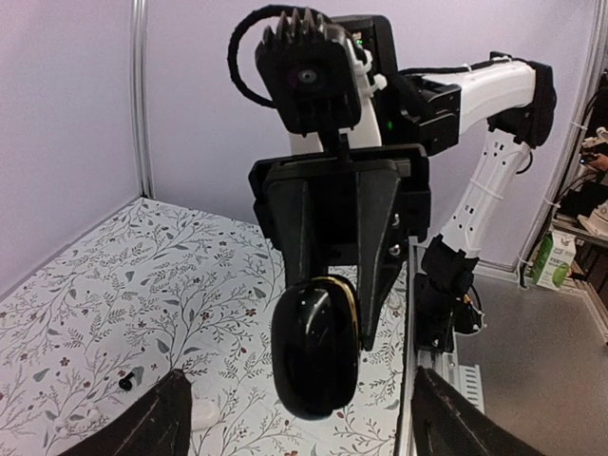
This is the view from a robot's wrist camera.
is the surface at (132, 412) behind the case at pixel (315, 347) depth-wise No
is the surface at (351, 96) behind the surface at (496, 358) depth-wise No
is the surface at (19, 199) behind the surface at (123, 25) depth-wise No
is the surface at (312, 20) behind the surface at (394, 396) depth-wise No
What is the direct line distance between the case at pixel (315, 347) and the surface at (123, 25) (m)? 0.847 m
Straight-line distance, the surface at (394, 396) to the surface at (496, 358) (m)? 0.212 m
